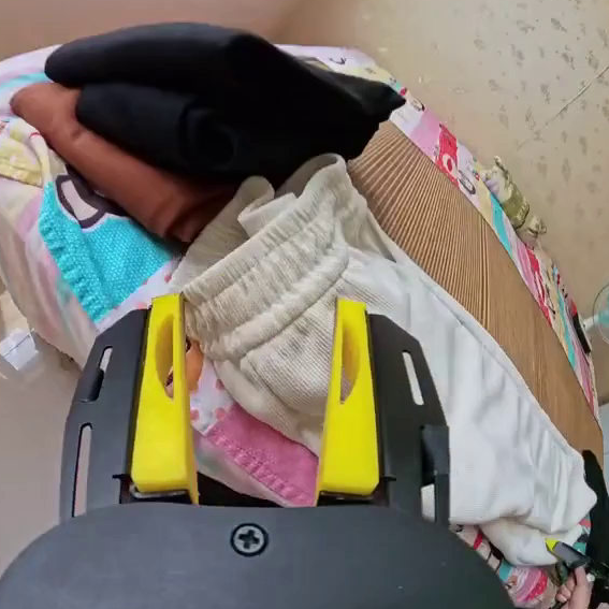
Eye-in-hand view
1. From the camera, how far is the spot at 231,184 (centimetres)? Answer in a sentence.
Its depth is about 24.6 centimeters.
2. In three-dimensional space, how far apart are the spot at 45,280 and the spot at 162,99 (centimetres)? Tell me briefly.
About 19.8 centimeters, straight-line.
3. Estimate how far from the lens the spot at 531,244 is. (in centimetres) Tell me briefly.
Somewhere near 141.5 centimeters.
4. Find the depth of the spot at 162,99. (in centimetres) Answer in a sentence.
It's about 17.9 centimeters away.
5. What depth does the camera see the spot at 41,400 at (centimetres)? Answer in a sentence.
The spot at 41,400 sits about 63.9 centimeters away.
6. which one closer to camera, the spot at 45,280 or the spot at 60,259? Answer in a sentence.
The spot at 60,259 is closer to the camera.
